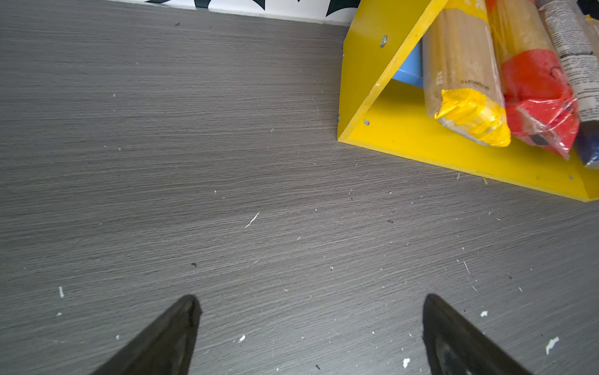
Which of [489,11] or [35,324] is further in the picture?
[489,11]

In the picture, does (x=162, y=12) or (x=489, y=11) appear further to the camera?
(x=162, y=12)

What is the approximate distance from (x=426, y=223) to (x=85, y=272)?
0.41 m

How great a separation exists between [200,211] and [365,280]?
0.715ft

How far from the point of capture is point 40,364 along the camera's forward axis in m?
0.22

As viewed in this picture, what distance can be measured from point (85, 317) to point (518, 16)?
1.732 feet

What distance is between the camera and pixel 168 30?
0.35 metres

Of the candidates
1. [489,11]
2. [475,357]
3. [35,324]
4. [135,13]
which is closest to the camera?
[475,357]

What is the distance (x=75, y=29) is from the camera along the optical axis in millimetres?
319

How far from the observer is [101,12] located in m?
0.34

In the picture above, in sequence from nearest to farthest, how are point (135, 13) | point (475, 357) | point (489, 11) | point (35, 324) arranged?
point (475, 357)
point (35, 324)
point (489, 11)
point (135, 13)

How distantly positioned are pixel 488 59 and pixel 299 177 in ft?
0.76

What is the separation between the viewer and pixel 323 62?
39.7 centimetres

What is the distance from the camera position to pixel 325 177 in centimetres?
32.8

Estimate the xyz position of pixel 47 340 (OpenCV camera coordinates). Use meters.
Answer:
(-0.226, 0.127, 0.223)

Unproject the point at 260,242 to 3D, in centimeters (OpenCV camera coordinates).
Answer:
(-4.6, 6.1, 28.5)

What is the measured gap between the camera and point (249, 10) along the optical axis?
41.6 centimetres

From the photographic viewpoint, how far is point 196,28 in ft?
1.19

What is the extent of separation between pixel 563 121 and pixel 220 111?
373 millimetres

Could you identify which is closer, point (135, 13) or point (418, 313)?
point (418, 313)

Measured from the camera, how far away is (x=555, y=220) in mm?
396

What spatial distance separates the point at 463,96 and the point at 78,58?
0.45 metres

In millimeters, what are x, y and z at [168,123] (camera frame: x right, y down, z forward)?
(-171, -79, 306)
